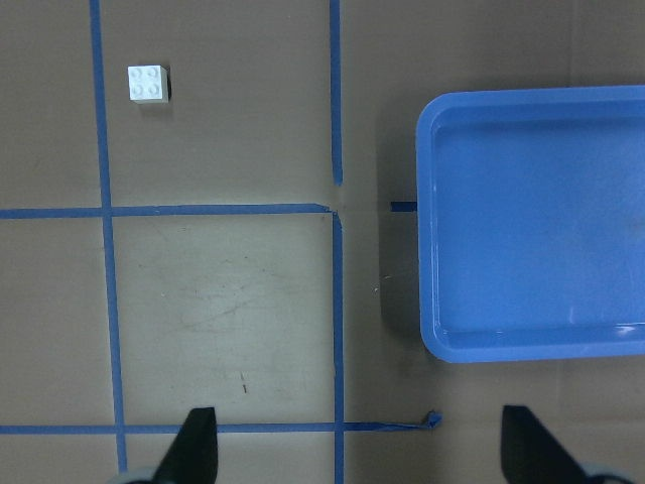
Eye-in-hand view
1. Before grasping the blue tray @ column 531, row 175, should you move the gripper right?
yes
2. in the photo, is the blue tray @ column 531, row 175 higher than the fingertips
yes
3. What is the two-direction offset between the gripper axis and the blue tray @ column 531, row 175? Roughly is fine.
right by 0.20 m, then up by 0.09 m
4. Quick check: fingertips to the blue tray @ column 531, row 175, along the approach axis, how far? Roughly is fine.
0.33 m
